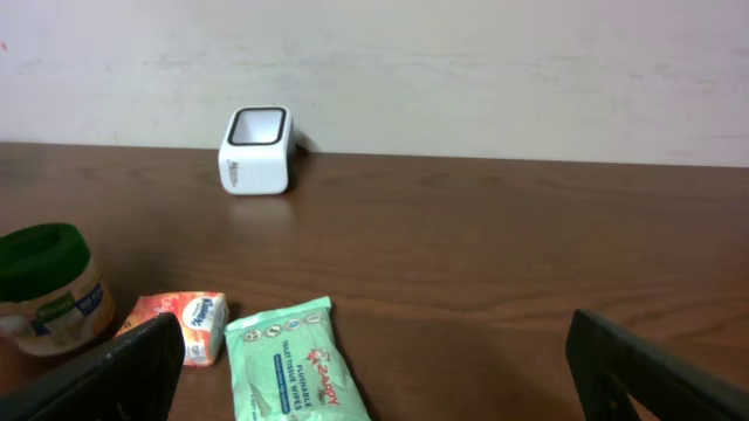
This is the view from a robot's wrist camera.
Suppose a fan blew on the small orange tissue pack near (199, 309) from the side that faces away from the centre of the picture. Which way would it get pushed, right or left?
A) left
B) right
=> B
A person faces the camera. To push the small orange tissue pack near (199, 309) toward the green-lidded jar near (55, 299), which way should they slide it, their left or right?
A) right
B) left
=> A
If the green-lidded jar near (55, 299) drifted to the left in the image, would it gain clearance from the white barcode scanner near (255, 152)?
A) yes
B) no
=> A
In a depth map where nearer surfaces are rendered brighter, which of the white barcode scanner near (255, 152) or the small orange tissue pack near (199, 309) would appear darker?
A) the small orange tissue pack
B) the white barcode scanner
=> B
